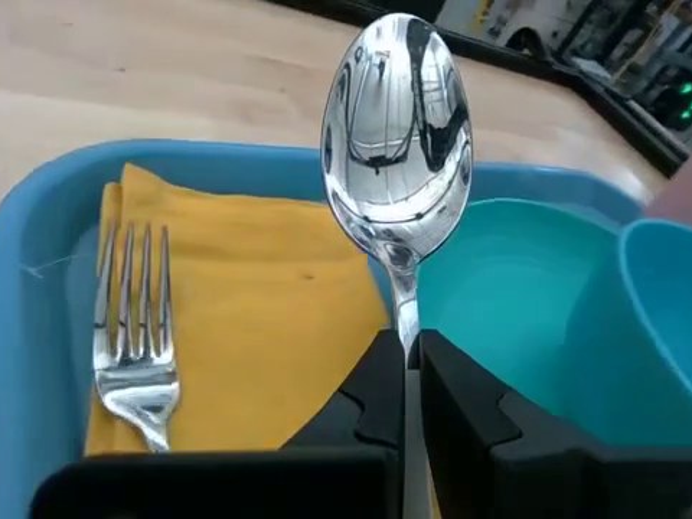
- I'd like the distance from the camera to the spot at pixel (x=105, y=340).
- The spot at pixel (x=105, y=340) sits about 0.157 m away.
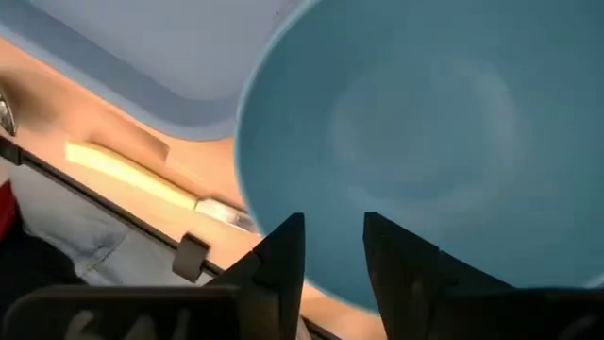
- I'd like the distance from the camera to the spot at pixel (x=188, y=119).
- The spot at pixel (x=188, y=119) sits about 0.188 m away.
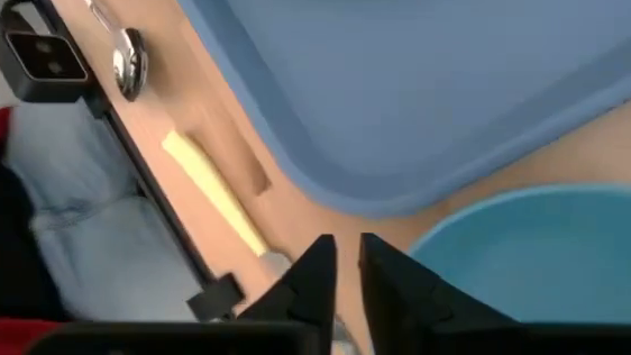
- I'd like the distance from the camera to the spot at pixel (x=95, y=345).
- The spot at pixel (x=95, y=345) sits about 0.035 m away.
